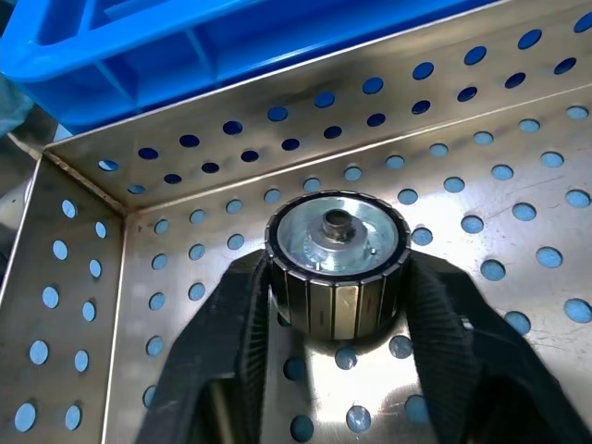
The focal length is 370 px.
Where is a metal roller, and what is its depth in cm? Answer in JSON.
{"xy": [336, 244], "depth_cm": 8.7}
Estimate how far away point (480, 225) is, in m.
0.111
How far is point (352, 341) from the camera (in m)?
0.101
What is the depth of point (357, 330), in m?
0.088
